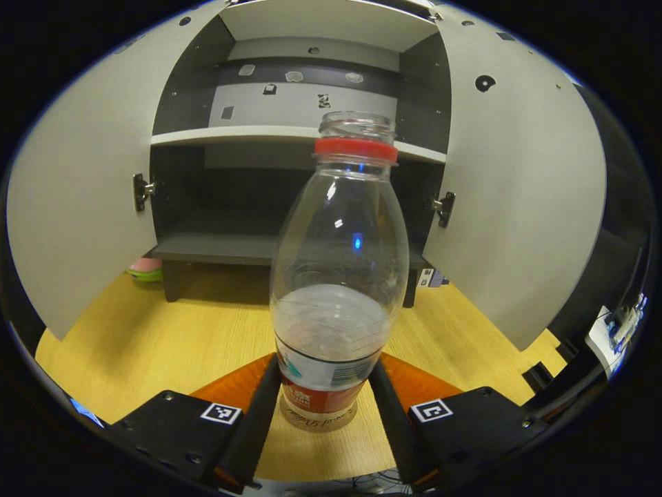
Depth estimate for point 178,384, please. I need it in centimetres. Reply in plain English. The z-distance from the camera to point 178,384 is 17.7 cm.
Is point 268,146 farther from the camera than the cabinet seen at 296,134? yes
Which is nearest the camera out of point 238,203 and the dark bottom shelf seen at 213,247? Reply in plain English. Comparing point 238,203 and the dark bottom shelf seen at 213,247, the smaller distance from the camera belongs to the dark bottom shelf seen at 213,247.
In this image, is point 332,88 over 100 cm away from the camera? no
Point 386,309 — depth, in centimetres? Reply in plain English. Point 386,309 appears at a camera distance of 8.3 cm.
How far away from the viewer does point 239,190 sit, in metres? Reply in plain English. Point 239,190 sits 0.494 m from the camera.
